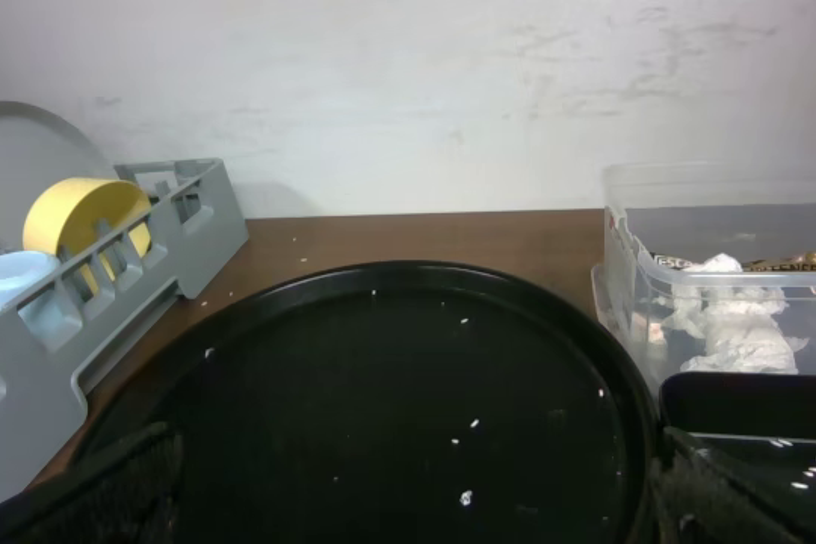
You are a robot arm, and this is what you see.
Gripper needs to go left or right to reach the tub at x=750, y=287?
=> right
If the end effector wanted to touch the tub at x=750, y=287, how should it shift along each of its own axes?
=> 174 millimeters to the right, 42 millimeters down, 155 millimeters forward
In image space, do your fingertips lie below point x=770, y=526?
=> no
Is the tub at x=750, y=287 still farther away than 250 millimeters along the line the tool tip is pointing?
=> no
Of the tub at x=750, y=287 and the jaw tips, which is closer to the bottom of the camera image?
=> the jaw tips
